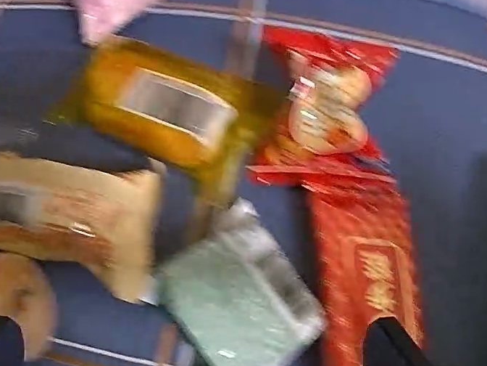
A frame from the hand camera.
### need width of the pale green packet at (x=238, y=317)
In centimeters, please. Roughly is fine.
5

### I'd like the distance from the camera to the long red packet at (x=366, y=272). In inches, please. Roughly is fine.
7

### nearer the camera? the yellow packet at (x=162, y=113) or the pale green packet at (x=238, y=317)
pale green packet

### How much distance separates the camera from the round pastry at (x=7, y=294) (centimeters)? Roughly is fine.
18

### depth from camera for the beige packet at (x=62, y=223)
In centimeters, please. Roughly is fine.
18

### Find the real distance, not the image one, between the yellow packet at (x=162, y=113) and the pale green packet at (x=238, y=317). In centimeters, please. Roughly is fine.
10

